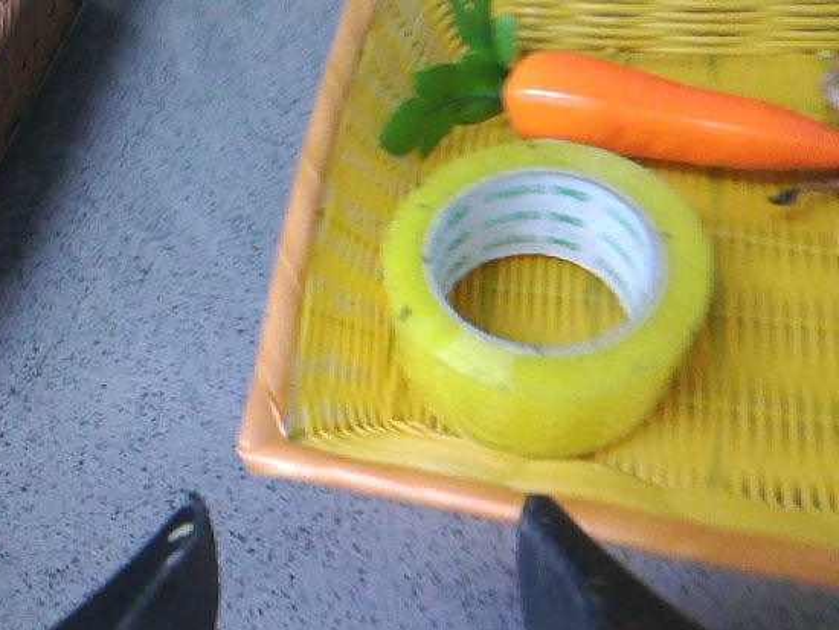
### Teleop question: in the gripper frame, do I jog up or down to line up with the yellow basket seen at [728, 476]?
Move down.

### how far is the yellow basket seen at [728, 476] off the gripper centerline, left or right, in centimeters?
13.6 centimetres to the right, approximately.

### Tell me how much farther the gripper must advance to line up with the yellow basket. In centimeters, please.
The yellow basket is 13.8 centimetres ahead.

